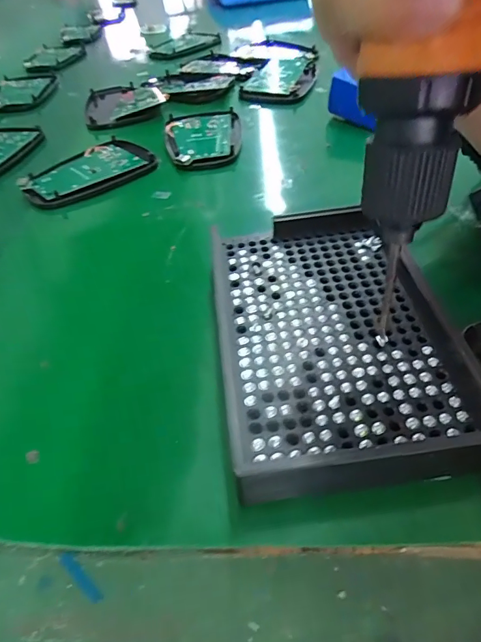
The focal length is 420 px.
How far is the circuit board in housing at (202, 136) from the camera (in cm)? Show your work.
Edge pixels: (164, 139), (241, 139)
True size ≈ 6.4 cm
Apparent size = 241 − 164 = 77 px
Depth = focal length × true size / apparent size = 420 × 6.4 / 77 = 34.9 cm
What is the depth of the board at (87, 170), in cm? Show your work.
Edge pixels: (27, 199), (147, 149)
True size ≈ 9.8 cm
Apparent size = √((147 − 27)² + (199 − 149)²) = 130 px
Depth = focal length × true size / apparent size = 420 × 9.8 / 130 = 31.7 cm
